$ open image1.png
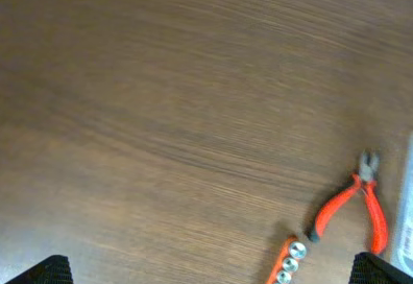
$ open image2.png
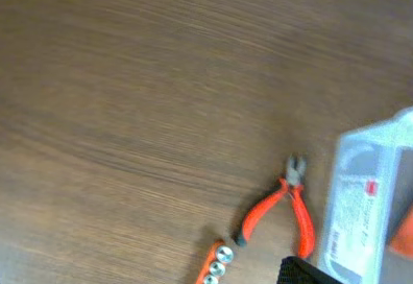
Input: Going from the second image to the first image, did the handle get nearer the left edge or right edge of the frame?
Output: right edge
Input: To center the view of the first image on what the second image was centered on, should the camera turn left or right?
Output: right
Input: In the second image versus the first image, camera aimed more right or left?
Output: right
